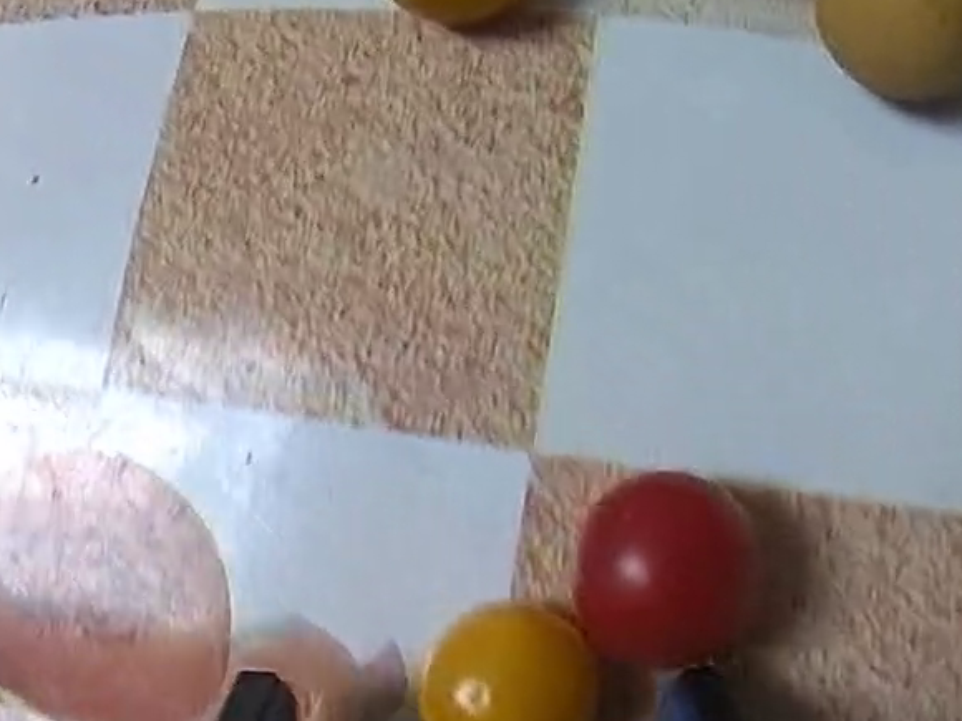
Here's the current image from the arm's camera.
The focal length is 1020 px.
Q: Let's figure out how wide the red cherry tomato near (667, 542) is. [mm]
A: Just about 20 millimetres.
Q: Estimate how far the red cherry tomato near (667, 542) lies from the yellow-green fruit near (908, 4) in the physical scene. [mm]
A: Close to 72 millimetres.
